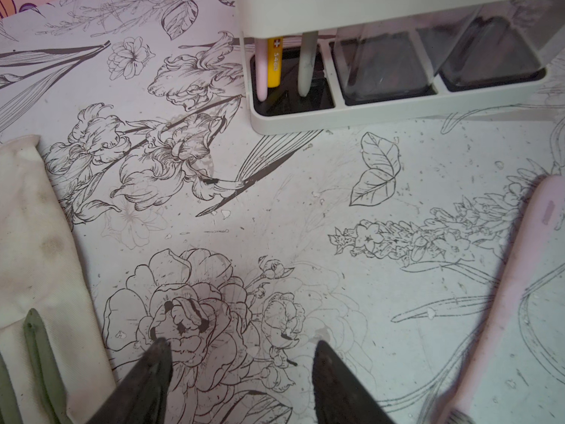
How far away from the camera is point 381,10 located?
0.141 m

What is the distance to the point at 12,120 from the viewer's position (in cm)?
22.3

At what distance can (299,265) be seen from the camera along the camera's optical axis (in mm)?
181

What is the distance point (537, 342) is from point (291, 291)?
141mm

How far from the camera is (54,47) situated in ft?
0.868

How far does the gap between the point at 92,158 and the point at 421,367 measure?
11.45 inches

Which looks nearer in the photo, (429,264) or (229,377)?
(229,377)

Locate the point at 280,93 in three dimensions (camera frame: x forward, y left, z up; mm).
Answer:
(217, 3, 94)

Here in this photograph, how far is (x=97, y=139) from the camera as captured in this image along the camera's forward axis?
0.216m

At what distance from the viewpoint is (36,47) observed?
0.265m

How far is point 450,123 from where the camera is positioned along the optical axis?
22.8cm

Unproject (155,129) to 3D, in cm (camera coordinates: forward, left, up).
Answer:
(22.2, 12.1, 7.3)

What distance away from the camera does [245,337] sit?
16.2 cm

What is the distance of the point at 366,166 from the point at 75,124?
276 millimetres

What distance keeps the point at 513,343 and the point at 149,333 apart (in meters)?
0.222

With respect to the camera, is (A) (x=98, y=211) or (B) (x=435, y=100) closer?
(A) (x=98, y=211)

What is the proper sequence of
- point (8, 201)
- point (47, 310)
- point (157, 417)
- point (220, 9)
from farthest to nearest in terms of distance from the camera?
point (220, 9)
point (8, 201)
point (47, 310)
point (157, 417)
